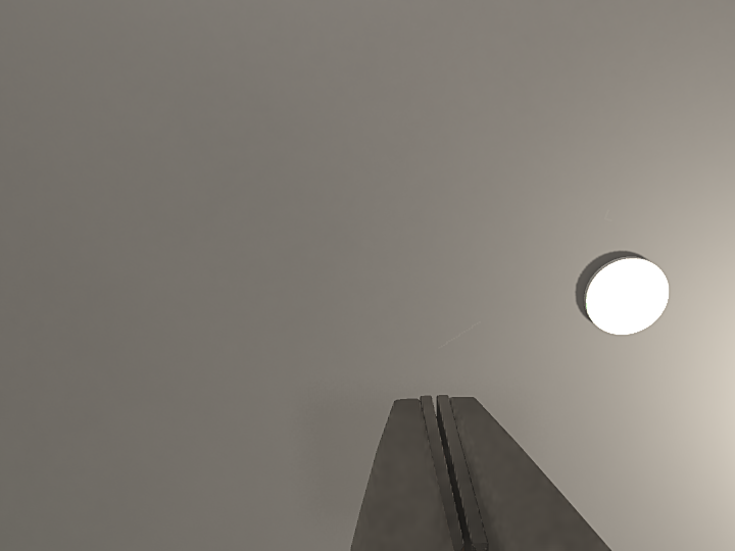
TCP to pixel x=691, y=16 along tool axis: 96mm
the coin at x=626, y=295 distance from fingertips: 120mm
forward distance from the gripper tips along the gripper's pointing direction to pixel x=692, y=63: 96mm
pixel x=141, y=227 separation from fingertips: 124mm
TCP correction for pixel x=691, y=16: right by 77mm, up by 60mm
